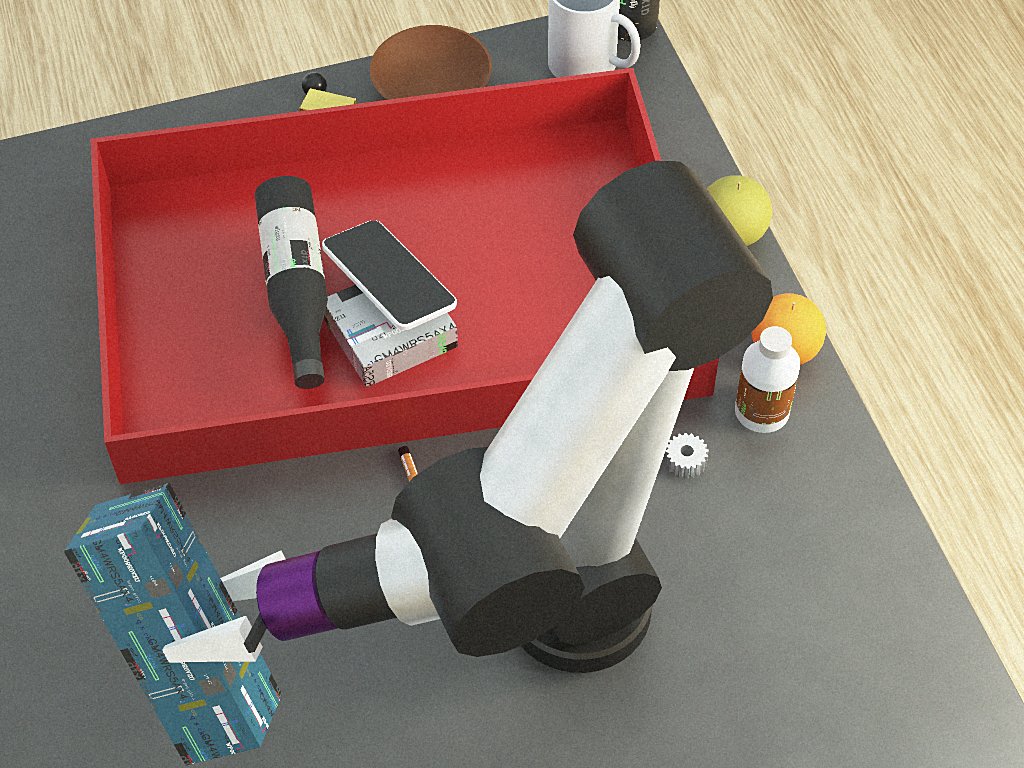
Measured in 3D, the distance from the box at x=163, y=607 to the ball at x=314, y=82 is 0.86 m.
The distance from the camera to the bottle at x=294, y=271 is 1.74 m.
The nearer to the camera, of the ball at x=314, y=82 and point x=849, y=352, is the ball at x=314, y=82.
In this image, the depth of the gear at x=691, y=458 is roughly 1.68 m.
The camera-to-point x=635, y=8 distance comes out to 2.00 m.
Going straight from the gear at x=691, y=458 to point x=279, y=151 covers 0.60 m.
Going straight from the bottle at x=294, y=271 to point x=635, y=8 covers 0.55 m.
